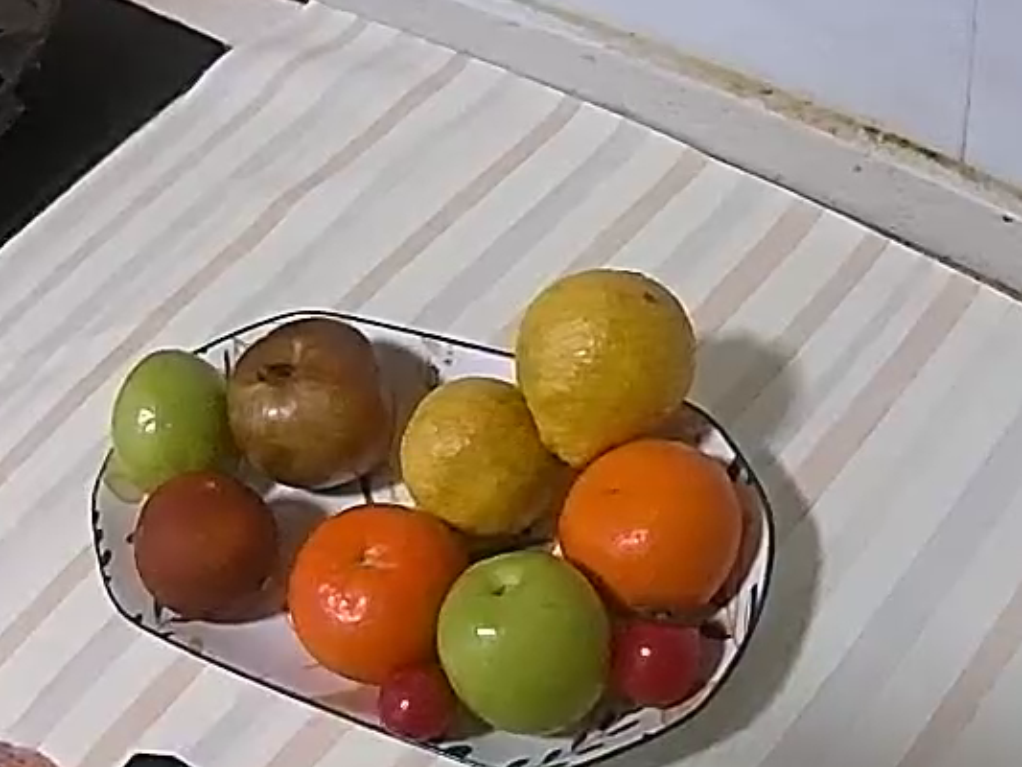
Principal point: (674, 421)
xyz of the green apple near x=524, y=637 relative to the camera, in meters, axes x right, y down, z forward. (-0.044, 0.060, 0.356)
